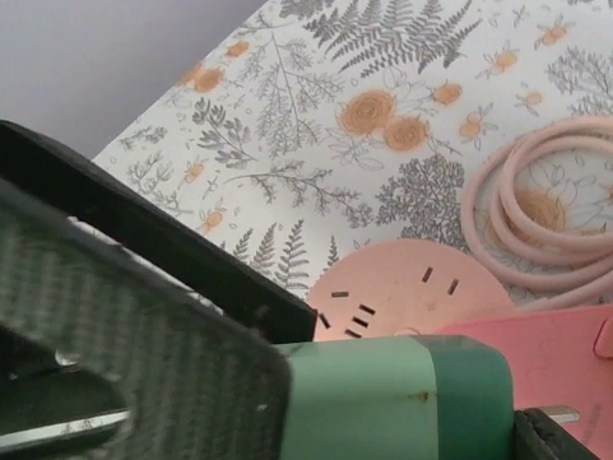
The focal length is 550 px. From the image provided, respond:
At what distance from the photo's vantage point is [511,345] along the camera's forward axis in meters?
0.194

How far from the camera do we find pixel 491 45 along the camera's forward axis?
1.194 feet

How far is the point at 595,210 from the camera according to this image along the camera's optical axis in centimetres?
26.6

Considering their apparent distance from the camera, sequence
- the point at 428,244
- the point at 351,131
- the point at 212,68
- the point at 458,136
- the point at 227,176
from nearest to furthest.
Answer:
the point at 428,244
the point at 458,136
the point at 351,131
the point at 227,176
the point at 212,68

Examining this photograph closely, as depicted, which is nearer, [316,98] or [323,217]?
[323,217]

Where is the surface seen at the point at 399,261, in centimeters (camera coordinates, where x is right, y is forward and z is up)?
(4.3, 24.8, -1.5)

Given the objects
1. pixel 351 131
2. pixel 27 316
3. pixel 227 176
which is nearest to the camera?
pixel 27 316

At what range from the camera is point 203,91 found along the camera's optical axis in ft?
1.603

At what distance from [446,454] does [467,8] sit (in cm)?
38.6

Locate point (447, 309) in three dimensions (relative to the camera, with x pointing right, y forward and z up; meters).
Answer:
(0.062, 0.232, -0.034)

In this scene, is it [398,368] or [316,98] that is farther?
[316,98]

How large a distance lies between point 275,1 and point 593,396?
1.473 feet

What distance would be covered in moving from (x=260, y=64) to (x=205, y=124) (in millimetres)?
70

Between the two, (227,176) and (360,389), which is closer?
(360,389)

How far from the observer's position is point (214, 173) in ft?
1.382

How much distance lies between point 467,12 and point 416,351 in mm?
372

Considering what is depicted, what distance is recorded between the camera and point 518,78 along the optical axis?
33.8cm

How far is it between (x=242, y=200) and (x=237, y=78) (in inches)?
5.43

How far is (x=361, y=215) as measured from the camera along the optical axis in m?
0.335

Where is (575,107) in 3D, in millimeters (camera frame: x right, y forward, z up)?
(157, 306, 72)

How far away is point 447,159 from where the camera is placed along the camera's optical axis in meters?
0.328

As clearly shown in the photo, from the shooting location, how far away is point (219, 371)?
55 mm
